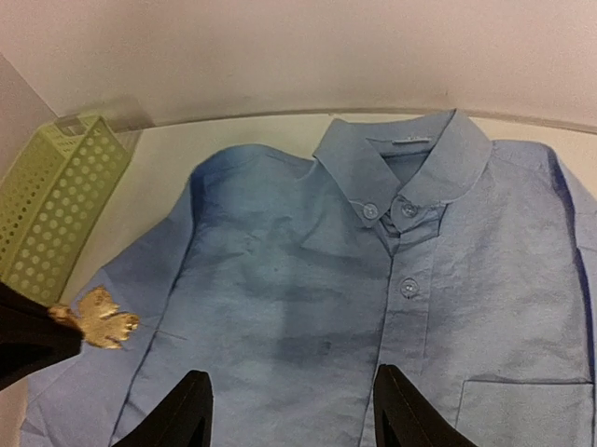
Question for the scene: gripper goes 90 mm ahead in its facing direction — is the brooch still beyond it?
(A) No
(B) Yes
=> A
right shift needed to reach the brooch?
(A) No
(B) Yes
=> A
